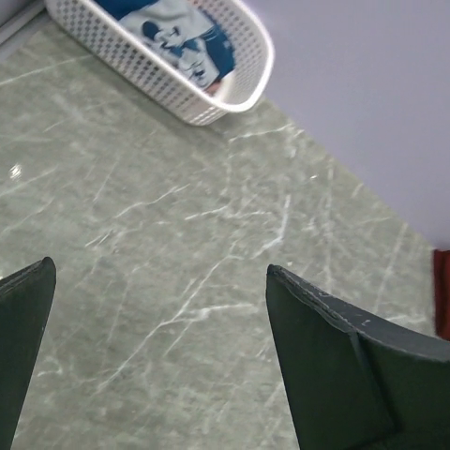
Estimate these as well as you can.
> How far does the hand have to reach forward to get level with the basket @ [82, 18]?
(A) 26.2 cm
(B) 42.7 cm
(B) 42.7 cm
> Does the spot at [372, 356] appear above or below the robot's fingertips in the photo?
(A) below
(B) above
(A) below
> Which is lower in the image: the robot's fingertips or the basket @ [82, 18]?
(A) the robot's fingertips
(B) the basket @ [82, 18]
(A) the robot's fingertips
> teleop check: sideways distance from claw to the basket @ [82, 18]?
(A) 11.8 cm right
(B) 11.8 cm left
(B) 11.8 cm left
